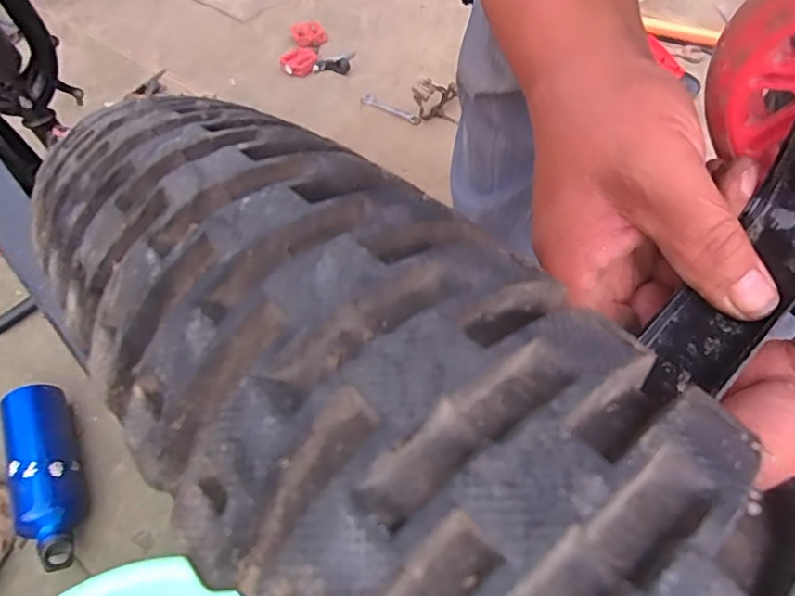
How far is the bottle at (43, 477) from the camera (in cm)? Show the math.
Opposite edges: (32, 384), (59, 570)
Real size ≈ 23.7 cm
Size in the image = √((59 - 32)² + (570 - 384)²) = 188 px
Focal length ≈ 560 px
Distance from the camera = focal length · real size / size in the image = 560 · 23.7 / 188 = 70.6 cm
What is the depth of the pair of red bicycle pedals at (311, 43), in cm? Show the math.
Opposite edges: (281, 56), (353, 55)
Real size ≈ 17.0 cm
Size in the image = √((353 - 281)² + (56 - 55)²) = 72 px
Distance from the camera = focal length · real size / size in the image = 560 · 17.0 / 72 = 132.2 cm
